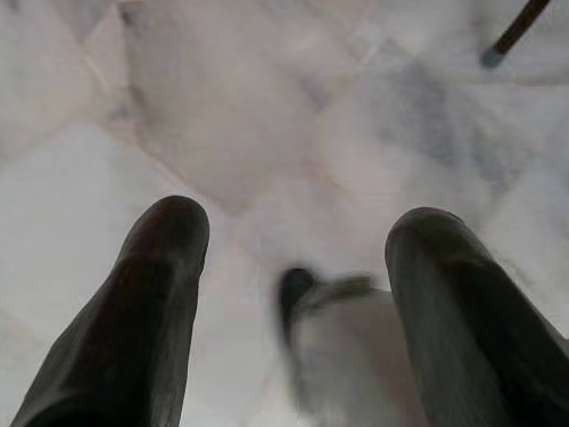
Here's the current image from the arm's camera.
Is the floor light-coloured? Yes, it is.
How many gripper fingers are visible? Two.
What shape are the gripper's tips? Rounded.
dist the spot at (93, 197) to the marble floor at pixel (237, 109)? Best guess: 235 mm.
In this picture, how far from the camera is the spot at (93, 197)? Close to 636 mm.
